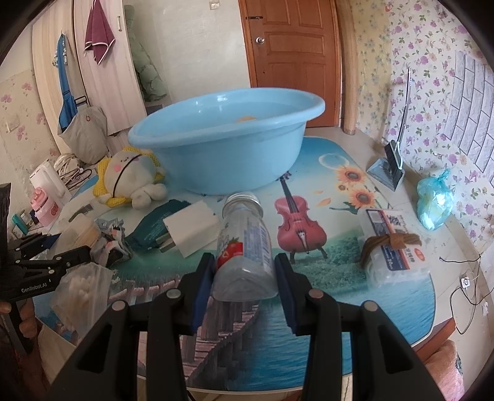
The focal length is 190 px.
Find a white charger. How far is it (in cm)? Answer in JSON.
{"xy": [188, 231], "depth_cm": 15.2}
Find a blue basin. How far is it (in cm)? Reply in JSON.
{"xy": [222, 154], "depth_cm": 15.8}
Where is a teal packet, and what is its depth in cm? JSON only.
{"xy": [154, 225], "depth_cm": 18.6}
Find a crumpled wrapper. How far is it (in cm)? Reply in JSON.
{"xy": [108, 244], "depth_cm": 13.3}
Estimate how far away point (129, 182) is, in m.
0.213
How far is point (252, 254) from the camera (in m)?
0.101
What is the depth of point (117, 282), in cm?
14.6
